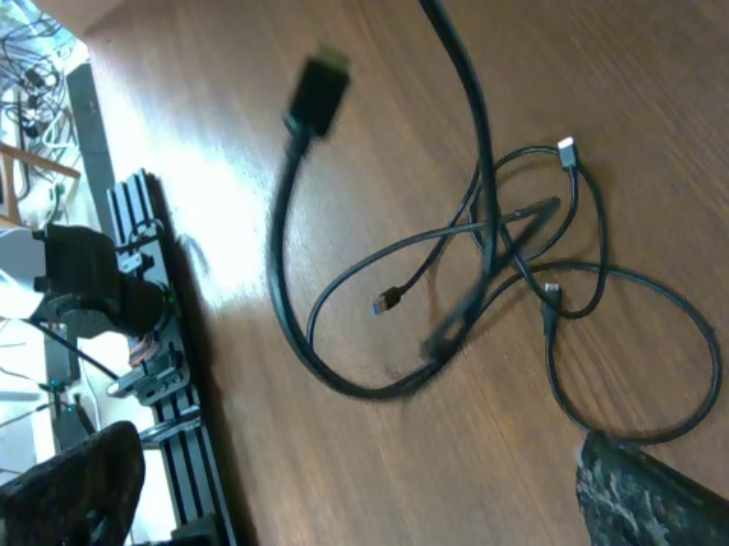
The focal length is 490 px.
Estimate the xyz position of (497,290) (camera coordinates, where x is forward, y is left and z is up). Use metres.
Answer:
(0.441, -0.119, -0.016)

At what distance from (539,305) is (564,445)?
0.114 m

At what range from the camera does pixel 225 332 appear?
1.751ft

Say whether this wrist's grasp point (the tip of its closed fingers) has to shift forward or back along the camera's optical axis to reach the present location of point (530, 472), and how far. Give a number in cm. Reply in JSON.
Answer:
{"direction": "forward", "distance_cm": 29.6}

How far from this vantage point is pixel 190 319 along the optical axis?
0.556 meters

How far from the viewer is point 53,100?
2.174 meters

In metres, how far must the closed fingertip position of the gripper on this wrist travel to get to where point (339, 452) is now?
0.380

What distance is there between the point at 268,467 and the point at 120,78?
2.000 feet

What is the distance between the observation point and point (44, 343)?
174.7 centimetres

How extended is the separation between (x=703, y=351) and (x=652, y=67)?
262 millimetres

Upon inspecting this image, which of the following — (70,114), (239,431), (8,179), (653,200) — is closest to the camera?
(653,200)

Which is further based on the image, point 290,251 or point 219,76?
point 219,76

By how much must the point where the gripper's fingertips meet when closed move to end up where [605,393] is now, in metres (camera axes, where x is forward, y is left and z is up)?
(0.293, -0.191, -0.061)

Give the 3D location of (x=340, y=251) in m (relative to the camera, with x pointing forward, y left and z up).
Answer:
(0.511, 0.024, 0.023)

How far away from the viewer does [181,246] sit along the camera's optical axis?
593 millimetres

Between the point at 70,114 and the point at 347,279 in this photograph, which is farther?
the point at 70,114

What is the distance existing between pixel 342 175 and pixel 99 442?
1.565ft

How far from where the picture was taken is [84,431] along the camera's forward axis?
1566 mm

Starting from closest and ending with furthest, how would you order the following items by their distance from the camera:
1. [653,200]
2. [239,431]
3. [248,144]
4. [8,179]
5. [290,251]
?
[653,200] → [239,431] → [290,251] → [248,144] → [8,179]

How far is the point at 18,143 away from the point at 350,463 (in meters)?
2.416

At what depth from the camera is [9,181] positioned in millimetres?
1706

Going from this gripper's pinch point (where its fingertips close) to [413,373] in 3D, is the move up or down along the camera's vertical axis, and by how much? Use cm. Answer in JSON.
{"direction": "down", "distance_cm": 5.7}

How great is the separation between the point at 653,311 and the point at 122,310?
18.58 inches

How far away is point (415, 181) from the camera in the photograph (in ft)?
1.652

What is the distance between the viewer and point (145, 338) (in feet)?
1.727

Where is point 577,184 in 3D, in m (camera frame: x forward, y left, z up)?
(0.444, -0.193, 0.080)
